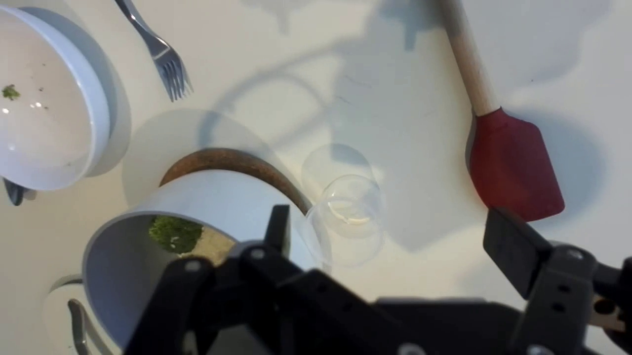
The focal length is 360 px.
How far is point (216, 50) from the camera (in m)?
0.34
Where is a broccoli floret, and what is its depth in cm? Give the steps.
Pixel: (174, 232)
Edge pixels: (149, 228), (197, 240)
Apparent size = √((197 − 149)² + (240 − 228)²) = 49 px
Physical size ≈ 5.0 cm
Distance from the camera = focal length × physical size ÷ apparent size = 360 × 5.0 ÷ 49 = 36.7 cm
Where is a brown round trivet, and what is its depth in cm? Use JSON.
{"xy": [214, 158], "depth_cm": 37.0}
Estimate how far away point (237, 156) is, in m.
0.37
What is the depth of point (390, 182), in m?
0.35
